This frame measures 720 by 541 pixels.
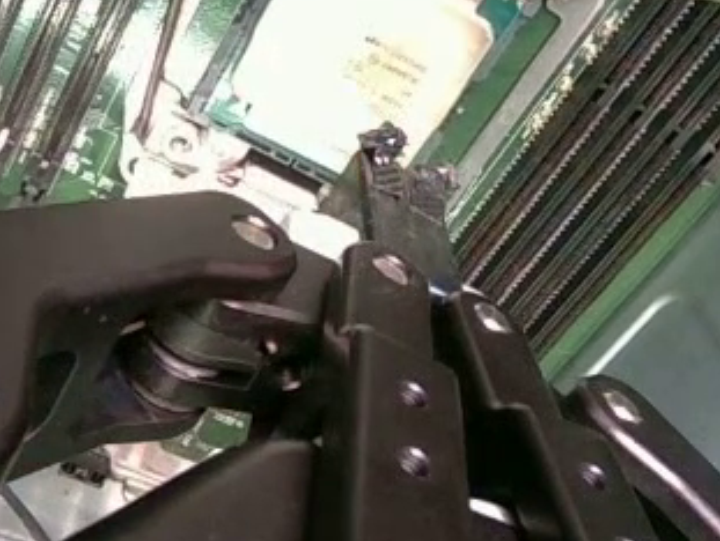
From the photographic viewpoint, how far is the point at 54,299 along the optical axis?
0.276 feet

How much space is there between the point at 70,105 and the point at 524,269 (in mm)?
110

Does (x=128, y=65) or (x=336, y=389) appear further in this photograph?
(x=128, y=65)

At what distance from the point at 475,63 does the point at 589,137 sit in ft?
0.11

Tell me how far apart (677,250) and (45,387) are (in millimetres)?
165

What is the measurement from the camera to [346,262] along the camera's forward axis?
0.12m

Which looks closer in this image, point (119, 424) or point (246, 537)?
point (246, 537)

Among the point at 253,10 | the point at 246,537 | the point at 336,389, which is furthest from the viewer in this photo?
the point at 253,10

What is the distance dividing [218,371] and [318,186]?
0.10m

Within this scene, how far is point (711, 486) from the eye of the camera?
0.383 feet

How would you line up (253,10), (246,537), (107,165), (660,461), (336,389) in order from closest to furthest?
1. (246,537)
2. (336,389)
3. (660,461)
4. (253,10)
5. (107,165)

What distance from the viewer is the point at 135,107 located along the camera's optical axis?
191 millimetres

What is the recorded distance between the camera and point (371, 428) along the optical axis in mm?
86

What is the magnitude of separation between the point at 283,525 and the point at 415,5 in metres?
0.12

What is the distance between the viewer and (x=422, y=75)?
0.18m

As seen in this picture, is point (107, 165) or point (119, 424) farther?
point (107, 165)

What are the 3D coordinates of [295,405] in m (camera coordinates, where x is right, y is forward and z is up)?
(-0.008, 0.111, -0.016)

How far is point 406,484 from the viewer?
0.265ft

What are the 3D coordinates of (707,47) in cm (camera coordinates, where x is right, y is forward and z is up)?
(7.2, 19.2, 4.6)

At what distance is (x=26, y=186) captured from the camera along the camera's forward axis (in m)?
0.19

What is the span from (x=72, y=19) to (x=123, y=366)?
9.8cm

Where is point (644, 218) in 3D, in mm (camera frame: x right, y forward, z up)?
(65, 212, 12)

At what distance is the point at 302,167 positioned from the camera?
0.20 meters
